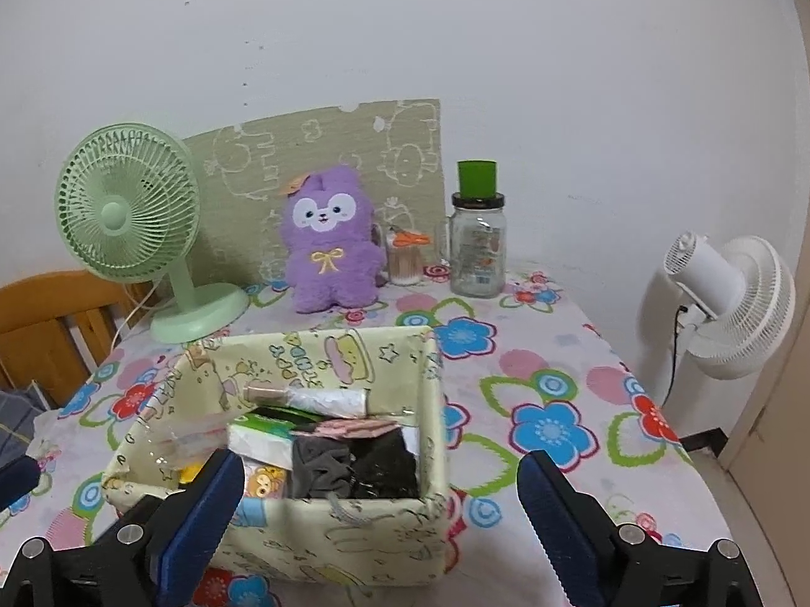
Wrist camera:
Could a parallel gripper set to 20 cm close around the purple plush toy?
Yes
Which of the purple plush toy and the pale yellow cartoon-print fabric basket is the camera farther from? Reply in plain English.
Comparing how far the purple plush toy and the pale yellow cartoon-print fabric basket are from the camera, the farther is the purple plush toy.
